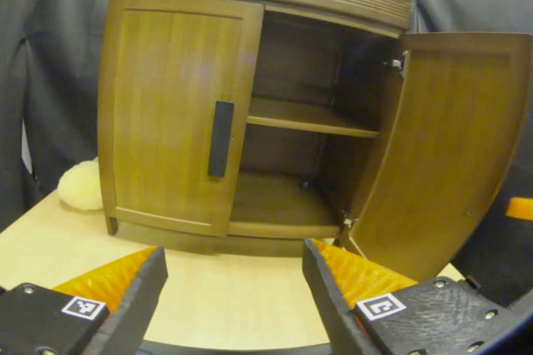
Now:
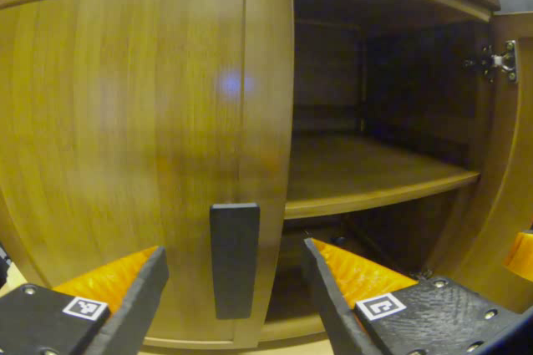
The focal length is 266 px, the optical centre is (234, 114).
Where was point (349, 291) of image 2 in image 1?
on the gripper
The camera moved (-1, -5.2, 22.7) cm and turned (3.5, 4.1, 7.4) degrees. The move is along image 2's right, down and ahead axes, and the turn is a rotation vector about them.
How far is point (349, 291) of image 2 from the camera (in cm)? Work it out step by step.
Match in image 1: it moves with the camera, so can't triangulate
Estimated depth: about 8.1 cm
